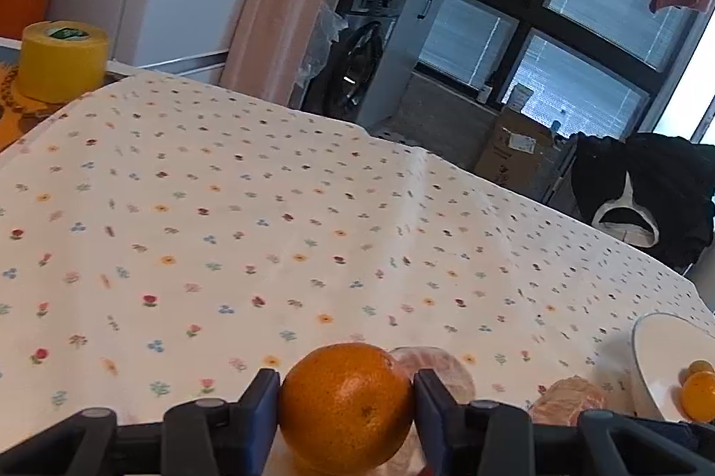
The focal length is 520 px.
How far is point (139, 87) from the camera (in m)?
0.41
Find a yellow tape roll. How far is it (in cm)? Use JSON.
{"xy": [61, 64], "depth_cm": 34.2}
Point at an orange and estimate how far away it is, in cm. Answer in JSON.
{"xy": [344, 413], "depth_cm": 13.0}
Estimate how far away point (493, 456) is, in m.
0.08
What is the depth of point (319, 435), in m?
0.13
